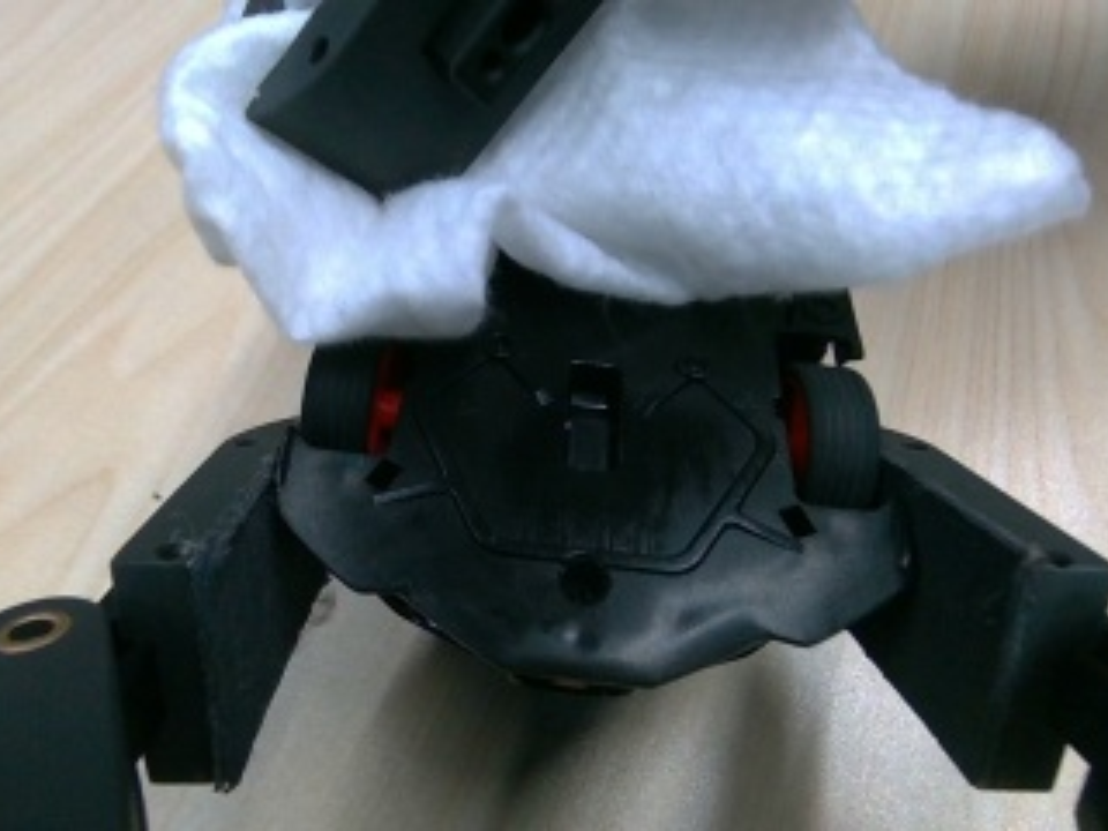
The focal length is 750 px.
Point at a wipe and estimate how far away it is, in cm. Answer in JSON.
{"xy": [725, 161], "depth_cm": 7.1}
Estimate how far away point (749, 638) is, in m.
0.067
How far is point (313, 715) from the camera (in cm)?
11.6
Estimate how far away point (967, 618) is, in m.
0.067
